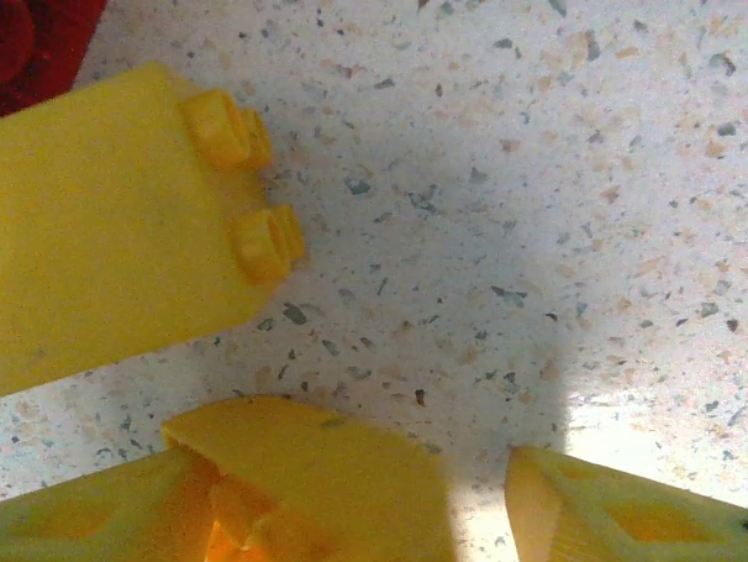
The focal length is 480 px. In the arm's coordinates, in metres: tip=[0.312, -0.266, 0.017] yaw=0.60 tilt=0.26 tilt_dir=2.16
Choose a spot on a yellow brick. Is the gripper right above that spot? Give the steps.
Yellow brick: pixel (317, 483)
Spot straight below the gripper: (359, 472)
Error right in the picture ≈ -0.007 m
Error up in the picture ≈ 0.008 m (measured in the arm's xy plane; from this camera angle, the point appears below the landing spot)
Picture right, in the arm's axes = (cos(yaw), sin(yaw)) = (cos(0.60), sin(0.60)) = (0.825, 0.565)
Picture up, in the arm's axes = (-sin(yaw), cos(yaw)) = (-0.565, 0.825)
Move = error right · picture right + error up · picture up = -0.007 · (0.825, 0.565) + 0.008 · (-0.565, 0.825) = (-0.010, 0.003) m
Target = tip + move = (0.312, -0.266) + (-0.010, 0.003) = (0.302, -0.263) m
Distance to move = √((-0.010)² + 0.003²) = 0.010 m
Lined up (within 0.02 m)? 0.010 < 0.02, so yes
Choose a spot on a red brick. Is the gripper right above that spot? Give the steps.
Red brick: pixel (8, 42)
Spot straight below the gripper: (359, 472)
Error right in the picture ≈ -0.051 m
Error up in the picture ≈ 0.074 m
Picture right, in the arm's axes = (cos(yaw), sin(yaw)) = (cos(0.60), sin(0.60)) = (0.825, 0.565)
Picture up, in the arm's axes = (-sin(yaw), cos(yaw)) = (-0.565, 0.825)
Move = error right · picture right + error up · picture up = -0.051 · (0.825, 0.565) + 0.074 · (-0.565, 0.825) = (-0.084, 0.032) m
Target = tip + move = (0.312, -0.266) + (-0.084, 0.032) = (0.228, -0.234) m
Distance to move = √((-0.084)² + 0.032²) = 0.090 m
Lined up (within 0.02 m)? 0.090 ≥ 0.02, so no
